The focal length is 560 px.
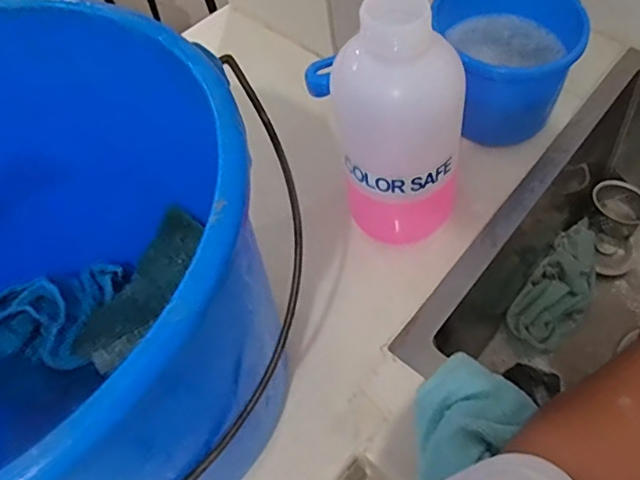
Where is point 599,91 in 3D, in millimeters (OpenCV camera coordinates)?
(302, -161, 556)

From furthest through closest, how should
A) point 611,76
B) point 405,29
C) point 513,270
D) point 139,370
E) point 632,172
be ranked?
point 632,172 > point 513,270 > point 611,76 > point 405,29 > point 139,370

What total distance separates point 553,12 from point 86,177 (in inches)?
16.68

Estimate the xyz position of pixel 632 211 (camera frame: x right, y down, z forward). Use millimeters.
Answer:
(417, -37, 687)

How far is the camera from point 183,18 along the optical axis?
214.3cm

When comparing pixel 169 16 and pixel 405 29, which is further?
pixel 169 16

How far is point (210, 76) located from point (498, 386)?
302 millimetres

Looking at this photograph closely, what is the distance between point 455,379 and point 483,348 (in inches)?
9.76

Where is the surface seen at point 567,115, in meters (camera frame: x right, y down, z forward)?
(0.257, -0.129, 0.541)

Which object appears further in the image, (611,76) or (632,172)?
(632,172)

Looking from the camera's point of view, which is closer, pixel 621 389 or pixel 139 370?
pixel 139 370

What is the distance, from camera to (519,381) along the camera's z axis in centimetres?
61.0

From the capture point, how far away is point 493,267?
2.141 feet

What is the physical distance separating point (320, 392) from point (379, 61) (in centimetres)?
25.0

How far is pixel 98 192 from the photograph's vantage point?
1.460ft

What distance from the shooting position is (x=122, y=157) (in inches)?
17.14

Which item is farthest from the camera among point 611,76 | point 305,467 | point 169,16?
point 169,16

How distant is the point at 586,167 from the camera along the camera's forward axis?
692mm

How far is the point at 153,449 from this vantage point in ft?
0.870

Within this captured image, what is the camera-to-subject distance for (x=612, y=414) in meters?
0.335

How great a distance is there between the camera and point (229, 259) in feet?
0.731

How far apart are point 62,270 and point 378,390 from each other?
0.845 feet

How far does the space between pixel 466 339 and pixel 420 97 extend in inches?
14.85
